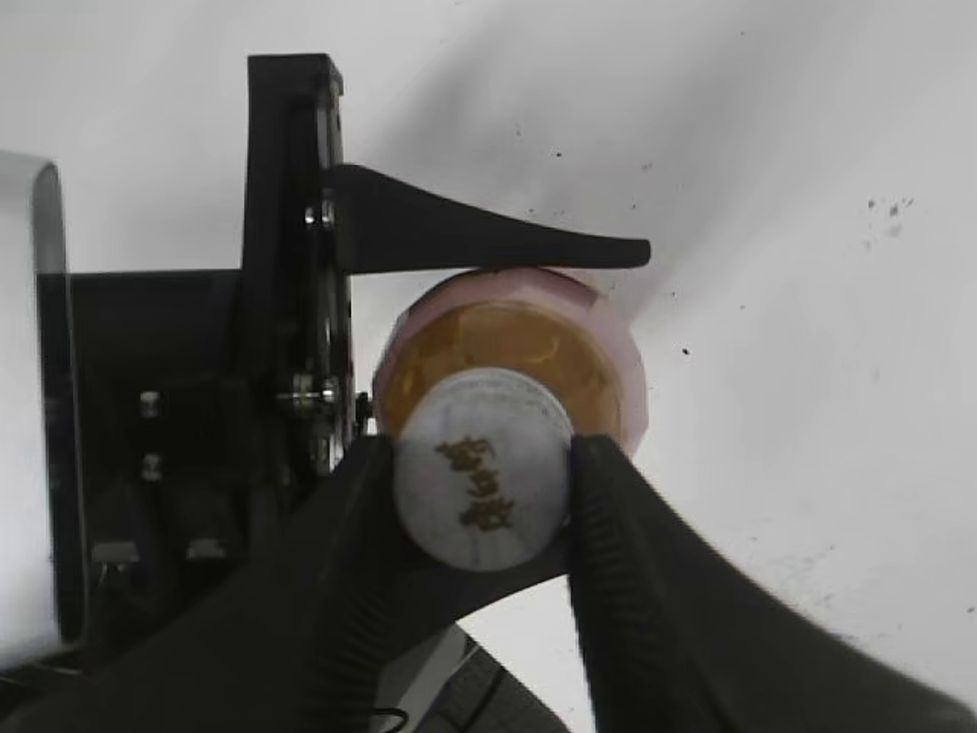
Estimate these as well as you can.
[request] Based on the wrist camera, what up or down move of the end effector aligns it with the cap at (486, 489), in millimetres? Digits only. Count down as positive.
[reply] -12
